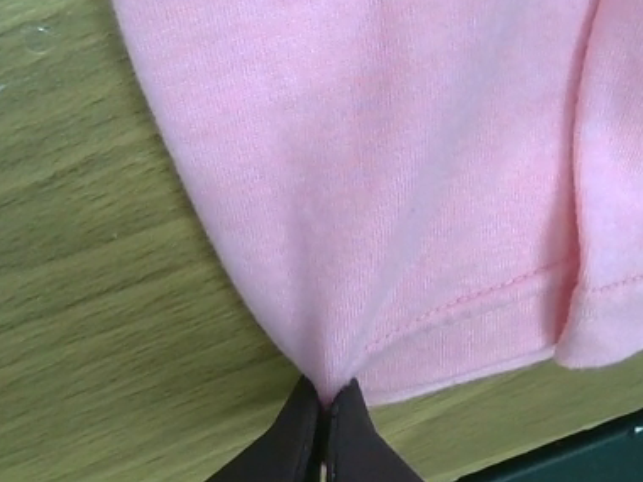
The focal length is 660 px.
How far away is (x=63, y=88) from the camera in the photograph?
109 mm

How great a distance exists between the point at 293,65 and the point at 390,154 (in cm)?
2.3

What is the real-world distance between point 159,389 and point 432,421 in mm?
69

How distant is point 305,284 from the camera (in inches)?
4.95

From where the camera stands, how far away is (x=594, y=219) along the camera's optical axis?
129 millimetres

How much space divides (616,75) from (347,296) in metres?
0.063

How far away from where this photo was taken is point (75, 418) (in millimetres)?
139

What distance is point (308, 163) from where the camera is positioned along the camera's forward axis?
11.9 cm

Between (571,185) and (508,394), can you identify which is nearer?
(571,185)

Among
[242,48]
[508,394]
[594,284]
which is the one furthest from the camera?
[508,394]

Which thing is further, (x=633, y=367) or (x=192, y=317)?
(x=633, y=367)

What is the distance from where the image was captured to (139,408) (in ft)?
0.466

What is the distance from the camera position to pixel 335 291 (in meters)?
0.127

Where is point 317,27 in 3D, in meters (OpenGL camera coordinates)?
(-0.001, 0.034, -0.111)

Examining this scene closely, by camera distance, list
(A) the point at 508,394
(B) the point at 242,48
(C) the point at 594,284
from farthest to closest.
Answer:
(A) the point at 508,394 → (C) the point at 594,284 → (B) the point at 242,48

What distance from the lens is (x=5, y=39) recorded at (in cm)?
10.5

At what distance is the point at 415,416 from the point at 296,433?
0.210 feet

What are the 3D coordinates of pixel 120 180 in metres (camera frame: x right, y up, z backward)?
(-0.035, 0.010, -0.118)

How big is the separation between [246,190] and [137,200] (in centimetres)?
2.0

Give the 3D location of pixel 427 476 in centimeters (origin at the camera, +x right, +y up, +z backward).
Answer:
(2.9, -6.4, -17.4)

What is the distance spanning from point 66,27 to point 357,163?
5.1 centimetres

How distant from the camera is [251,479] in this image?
8.7 cm
